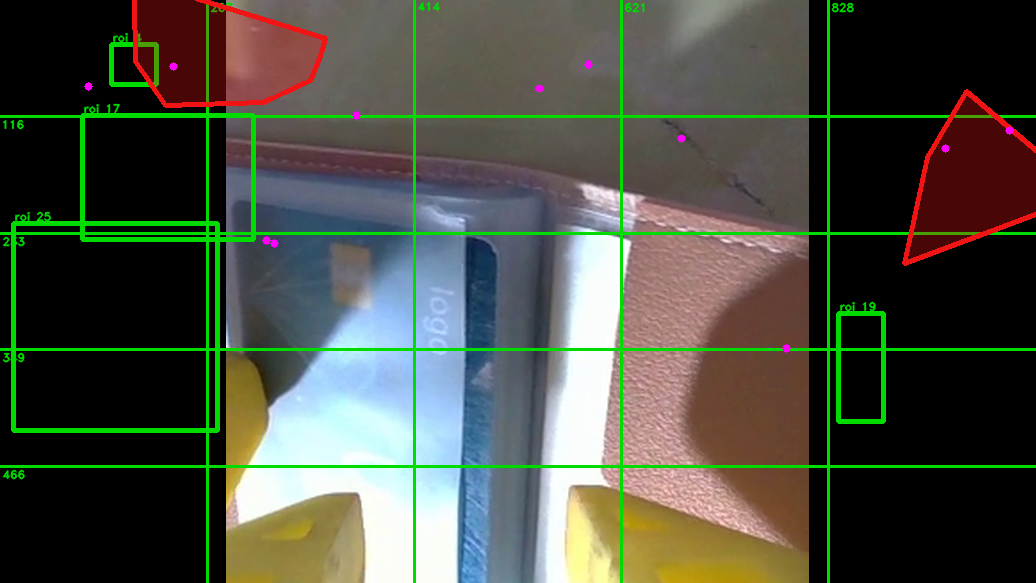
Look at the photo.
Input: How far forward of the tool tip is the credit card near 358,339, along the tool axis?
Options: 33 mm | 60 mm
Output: 33 mm
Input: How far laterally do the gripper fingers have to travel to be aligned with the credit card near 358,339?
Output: 18 mm left
